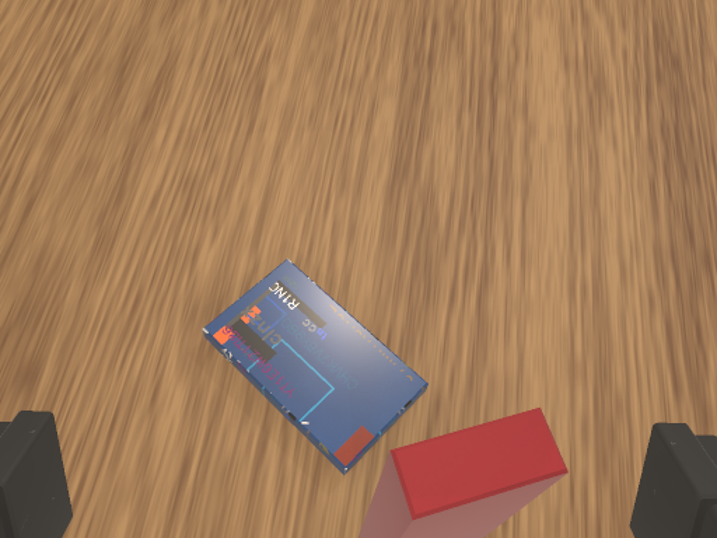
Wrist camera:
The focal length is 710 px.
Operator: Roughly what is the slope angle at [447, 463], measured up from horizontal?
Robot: 0°
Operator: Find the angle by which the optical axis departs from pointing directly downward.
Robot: 30°
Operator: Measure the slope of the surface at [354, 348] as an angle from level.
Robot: 0°
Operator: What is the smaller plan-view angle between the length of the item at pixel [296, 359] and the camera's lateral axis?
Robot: 44°
